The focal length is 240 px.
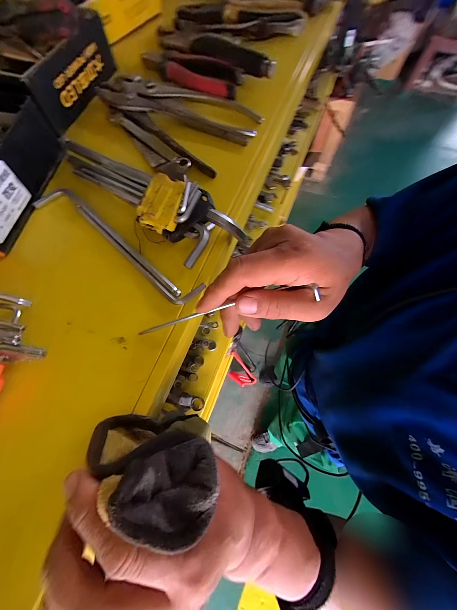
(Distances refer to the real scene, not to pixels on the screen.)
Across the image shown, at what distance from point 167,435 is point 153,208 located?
0.184 metres

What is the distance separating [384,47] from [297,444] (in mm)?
2462

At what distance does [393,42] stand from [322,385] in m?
2.541

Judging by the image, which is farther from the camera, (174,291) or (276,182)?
(276,182)

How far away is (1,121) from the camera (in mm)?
253

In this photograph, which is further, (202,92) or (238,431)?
(238,431)

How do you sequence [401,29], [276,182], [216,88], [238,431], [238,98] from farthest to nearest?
[401,29]
[238,431]
[276,182]
[238,98]
[216,88]

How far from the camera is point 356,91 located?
1.366 m

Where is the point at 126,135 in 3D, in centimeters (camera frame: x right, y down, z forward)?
(-11.9, -19.7, 27.8)

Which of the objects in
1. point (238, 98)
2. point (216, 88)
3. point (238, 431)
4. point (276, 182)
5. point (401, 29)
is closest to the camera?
point (216, 88)

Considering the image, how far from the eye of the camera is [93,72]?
29.7cm

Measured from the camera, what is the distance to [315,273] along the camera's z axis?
171mm

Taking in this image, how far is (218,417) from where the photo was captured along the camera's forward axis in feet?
4.369

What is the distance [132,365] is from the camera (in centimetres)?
19.1

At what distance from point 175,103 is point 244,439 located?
1391mm

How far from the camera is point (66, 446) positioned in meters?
0.168

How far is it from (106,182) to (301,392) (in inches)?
20.95

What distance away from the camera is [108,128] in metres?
0.282

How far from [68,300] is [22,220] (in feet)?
0.335

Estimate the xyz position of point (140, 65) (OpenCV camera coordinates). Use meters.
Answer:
(-0.121, -0.329, 0.329)

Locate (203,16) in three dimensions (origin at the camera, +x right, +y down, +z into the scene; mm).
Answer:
(-37, -431, 357)

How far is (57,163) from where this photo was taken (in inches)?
10.56

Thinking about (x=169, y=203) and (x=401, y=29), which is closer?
(x=169, y=203)
